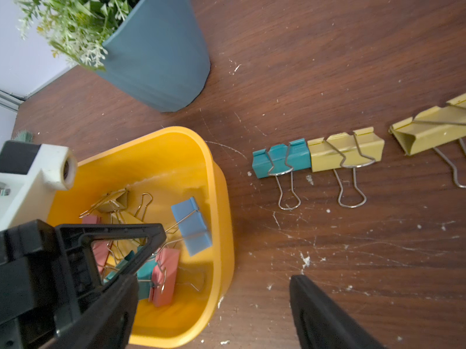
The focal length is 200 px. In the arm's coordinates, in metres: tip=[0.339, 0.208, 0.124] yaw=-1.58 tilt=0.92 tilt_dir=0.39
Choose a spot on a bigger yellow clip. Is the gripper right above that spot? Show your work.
Bigger yellow clip: at (431, 133)
Going straight down, the gripper lands at: (256, 272)
Gap right in the picture ≈ 0.139 m
Gap up in the picture ≈ 0.094 m
Picture right, in the arm's axes = (cos(yaw), sin(yaw)) = (cos(-1.58), sin(-1.58)) = (-0.009, -1.000)
Picture up, in the arm's axes = (-sin(yaw), cos(yaw)) = (1.000, -0.009)
Move = gap right * picture right + gap up * picture up = 0.139 * (-0.009, -1.000) + 0.094 * (1.000, -0.009) = (0.093, -0.140) m
New position = tip + move = (0.339, 0.208) + (0.093, -0.140) = (0.432, 0.068) m
Distance to move = sqrt(0.093^2 + (-0.140)^2) = 0.168 m
Lined up (within 0.02 m)? 0.168 >= 0.02, so no
